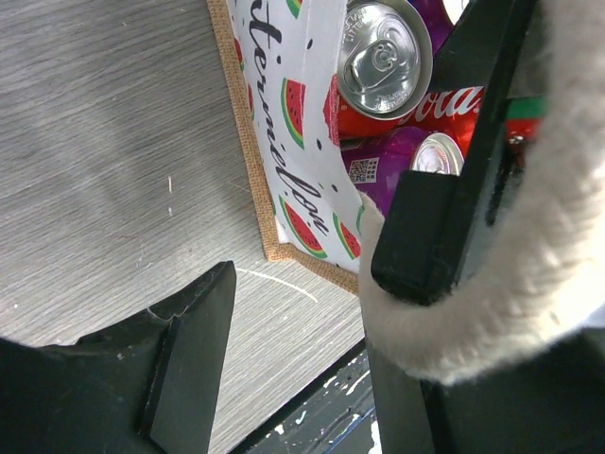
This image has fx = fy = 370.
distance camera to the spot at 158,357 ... 71 millimeters.
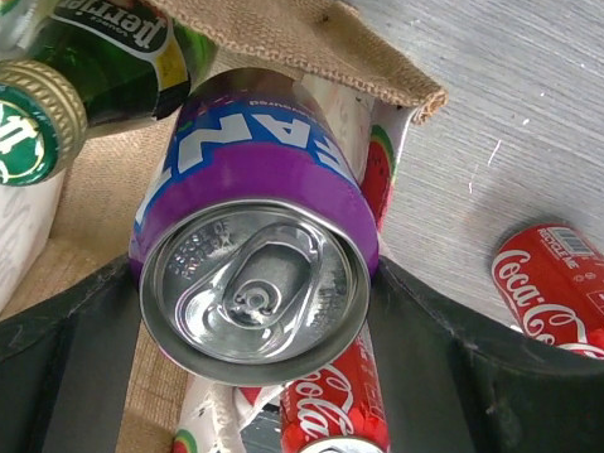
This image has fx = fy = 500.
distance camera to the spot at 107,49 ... 137 millimeters.
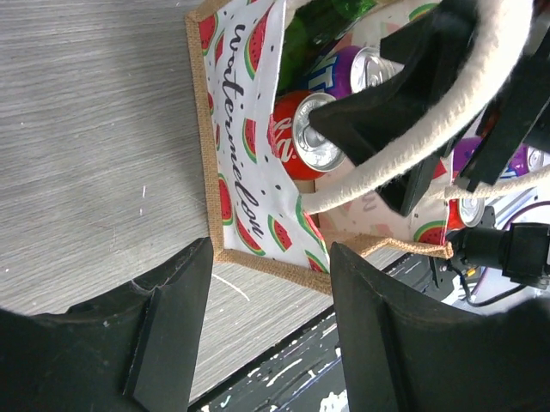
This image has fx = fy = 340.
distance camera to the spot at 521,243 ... 465 millimeters.
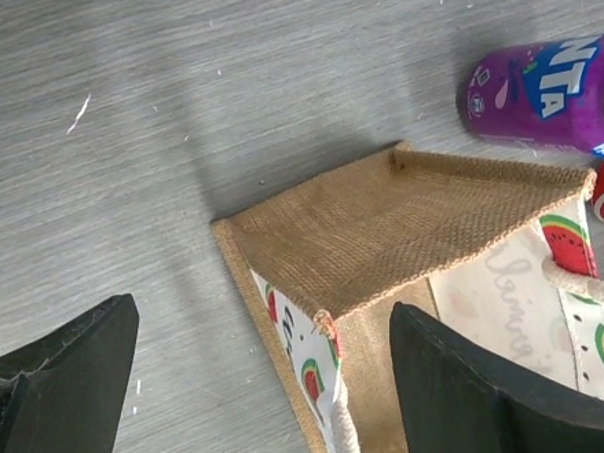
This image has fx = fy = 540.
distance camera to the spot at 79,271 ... 314 millimeters.
